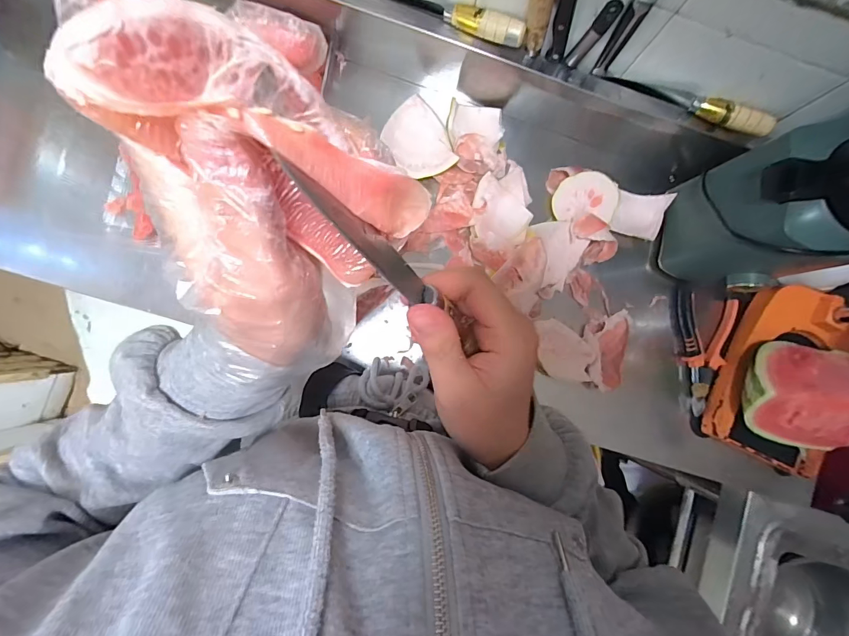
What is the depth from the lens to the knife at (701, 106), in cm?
48.2
